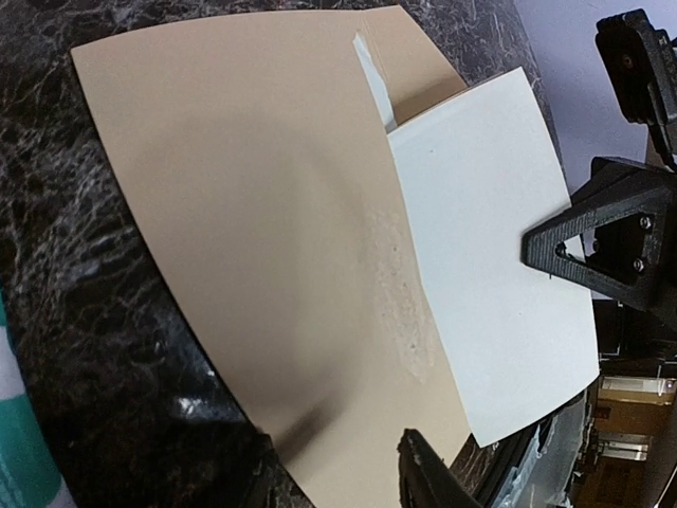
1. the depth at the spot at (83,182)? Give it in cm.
approx. 6.6 cm
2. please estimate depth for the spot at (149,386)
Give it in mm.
approx. 74 mm
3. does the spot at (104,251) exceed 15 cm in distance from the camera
no
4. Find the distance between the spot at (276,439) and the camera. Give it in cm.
approx. 9.6 cm
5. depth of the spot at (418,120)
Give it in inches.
approx. 5.1 in
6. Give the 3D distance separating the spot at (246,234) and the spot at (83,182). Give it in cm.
approx. 4.3 cm
